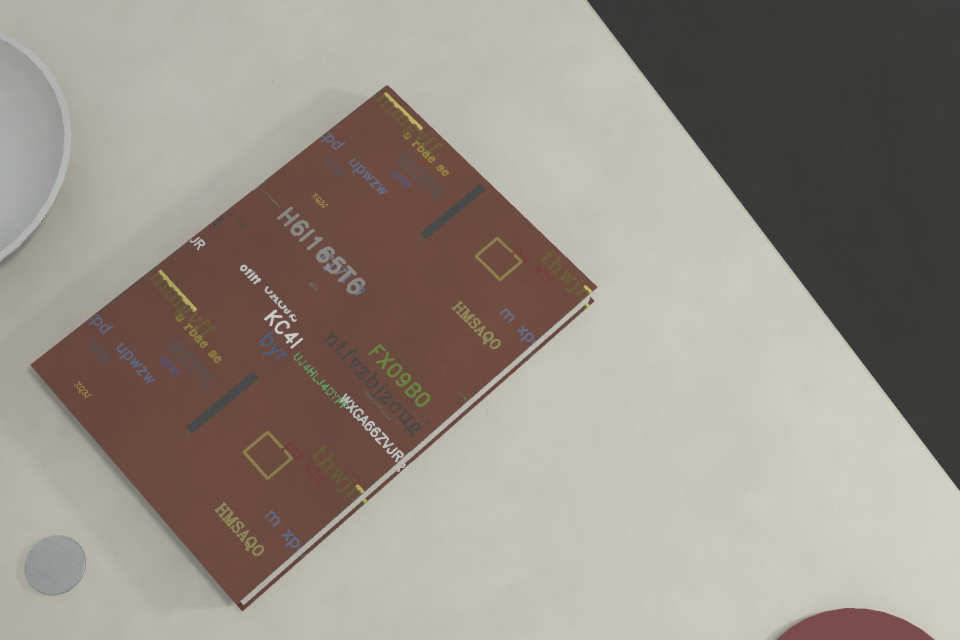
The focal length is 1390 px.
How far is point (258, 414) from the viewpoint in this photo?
0.58m

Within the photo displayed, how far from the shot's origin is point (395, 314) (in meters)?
0.59

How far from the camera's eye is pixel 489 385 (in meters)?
0.59

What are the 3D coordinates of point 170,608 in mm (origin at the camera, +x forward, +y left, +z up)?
(563, 125, -117)

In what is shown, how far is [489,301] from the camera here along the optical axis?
1.952ft

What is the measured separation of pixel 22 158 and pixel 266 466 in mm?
190

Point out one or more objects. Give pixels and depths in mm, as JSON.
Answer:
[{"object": "book", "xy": [314, 341], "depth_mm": 588}]

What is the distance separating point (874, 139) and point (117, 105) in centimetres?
57.7

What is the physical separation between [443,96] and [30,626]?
29.4cm

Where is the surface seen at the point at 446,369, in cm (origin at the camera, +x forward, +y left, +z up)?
(58.4, 1.4, -2.1)

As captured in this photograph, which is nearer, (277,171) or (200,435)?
(200,435)

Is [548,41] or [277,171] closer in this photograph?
[277,171]

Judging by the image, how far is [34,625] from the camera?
1.838ft

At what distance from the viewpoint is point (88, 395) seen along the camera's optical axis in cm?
57.9

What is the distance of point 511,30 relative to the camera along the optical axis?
2.179ft

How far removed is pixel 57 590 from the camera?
56.3 centimetres

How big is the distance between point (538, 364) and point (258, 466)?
127 mm
